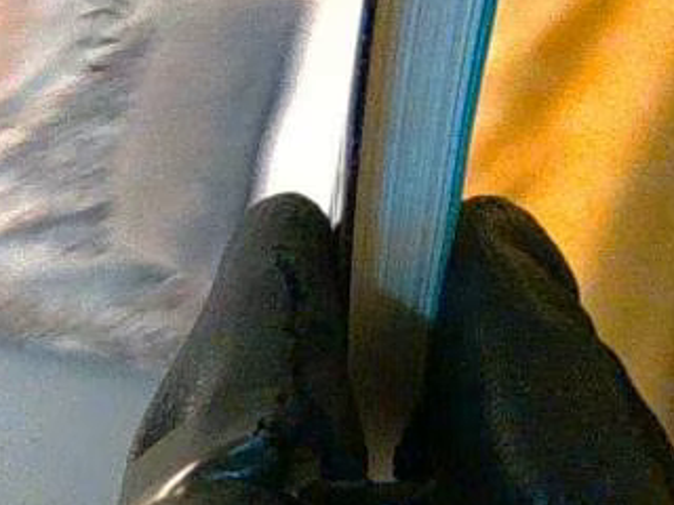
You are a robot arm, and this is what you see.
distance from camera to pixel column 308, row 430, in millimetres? 63
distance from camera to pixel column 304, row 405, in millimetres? 64
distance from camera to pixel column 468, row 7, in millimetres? 65
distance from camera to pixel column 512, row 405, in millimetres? 66
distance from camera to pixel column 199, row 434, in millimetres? 63
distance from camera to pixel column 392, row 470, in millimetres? 84
